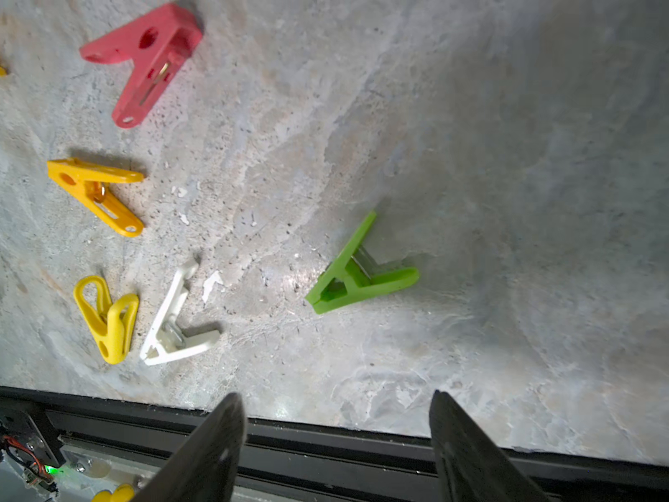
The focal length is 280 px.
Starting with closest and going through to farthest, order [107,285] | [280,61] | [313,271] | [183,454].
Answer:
[183,454] → [280,61] → [313,271] → [107,285]

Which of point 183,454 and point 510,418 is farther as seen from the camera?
point 510,418

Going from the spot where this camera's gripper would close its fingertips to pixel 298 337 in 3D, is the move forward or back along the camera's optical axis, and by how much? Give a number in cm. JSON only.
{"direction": "forward", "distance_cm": 4.7}

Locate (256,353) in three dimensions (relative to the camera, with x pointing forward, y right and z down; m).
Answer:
(0.155, -0.043, 0.053)

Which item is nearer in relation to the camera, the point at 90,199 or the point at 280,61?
the point at 280,61

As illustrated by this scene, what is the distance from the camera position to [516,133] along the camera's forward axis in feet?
0.300

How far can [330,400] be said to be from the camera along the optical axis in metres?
0.149

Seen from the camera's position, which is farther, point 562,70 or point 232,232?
point 232,232

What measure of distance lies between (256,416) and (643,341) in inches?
7.16

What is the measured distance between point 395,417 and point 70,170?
19.8 cm

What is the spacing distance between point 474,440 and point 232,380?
0.138 metres

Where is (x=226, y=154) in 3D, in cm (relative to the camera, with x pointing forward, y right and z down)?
(12.4, -4.8, -4.0)

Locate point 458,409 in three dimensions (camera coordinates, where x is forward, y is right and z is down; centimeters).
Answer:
(8.4, 3.6, 4.3)

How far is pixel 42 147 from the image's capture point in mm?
158

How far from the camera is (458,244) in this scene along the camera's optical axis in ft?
0.351

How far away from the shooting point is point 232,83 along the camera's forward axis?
11.4 cm

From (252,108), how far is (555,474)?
0.627ft

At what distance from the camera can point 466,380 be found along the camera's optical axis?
0.122 meters

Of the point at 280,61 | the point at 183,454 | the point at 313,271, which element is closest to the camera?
the point at 183,454

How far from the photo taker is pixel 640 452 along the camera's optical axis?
11.0 centimetres

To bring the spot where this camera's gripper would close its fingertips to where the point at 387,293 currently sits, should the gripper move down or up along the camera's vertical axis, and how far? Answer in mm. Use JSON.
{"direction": "up", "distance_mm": 33}

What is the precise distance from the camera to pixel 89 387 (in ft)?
0.736

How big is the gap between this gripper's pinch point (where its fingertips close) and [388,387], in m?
0.049

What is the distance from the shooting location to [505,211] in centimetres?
9.9

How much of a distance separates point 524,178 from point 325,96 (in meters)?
0.074

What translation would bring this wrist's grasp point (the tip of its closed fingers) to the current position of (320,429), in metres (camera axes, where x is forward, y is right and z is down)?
(0.063, -0.007, 0.043)

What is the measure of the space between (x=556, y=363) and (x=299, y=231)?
11.2 cm
